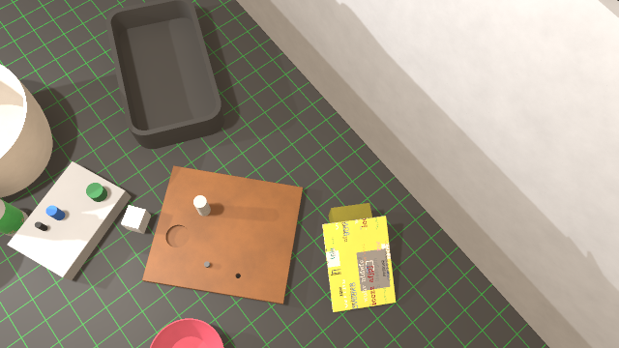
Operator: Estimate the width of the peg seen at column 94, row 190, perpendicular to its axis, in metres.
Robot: 0.025 m
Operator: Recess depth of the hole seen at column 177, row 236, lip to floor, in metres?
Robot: 0.007 m
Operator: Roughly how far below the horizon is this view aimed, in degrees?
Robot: 70°
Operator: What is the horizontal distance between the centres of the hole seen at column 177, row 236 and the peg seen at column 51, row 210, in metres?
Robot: 0.179 m
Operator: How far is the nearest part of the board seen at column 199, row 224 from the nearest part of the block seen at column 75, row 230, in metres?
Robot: 0.057 m
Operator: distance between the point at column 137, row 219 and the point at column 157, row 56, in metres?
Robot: 0.312 m
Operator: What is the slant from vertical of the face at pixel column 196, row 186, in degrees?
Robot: 90°
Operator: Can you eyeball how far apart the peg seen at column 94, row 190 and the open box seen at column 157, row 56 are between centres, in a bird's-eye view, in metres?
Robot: 0.242 m
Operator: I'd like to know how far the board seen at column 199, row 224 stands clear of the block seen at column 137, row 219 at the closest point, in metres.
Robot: 0.018 m
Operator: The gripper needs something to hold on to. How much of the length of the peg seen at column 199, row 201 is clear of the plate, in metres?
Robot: 0.048 m
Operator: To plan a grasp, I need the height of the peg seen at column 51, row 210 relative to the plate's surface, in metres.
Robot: 0.030 m
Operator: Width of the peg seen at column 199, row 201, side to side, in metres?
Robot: 0.020 m
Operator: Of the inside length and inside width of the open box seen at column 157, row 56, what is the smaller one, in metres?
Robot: 0.137 m
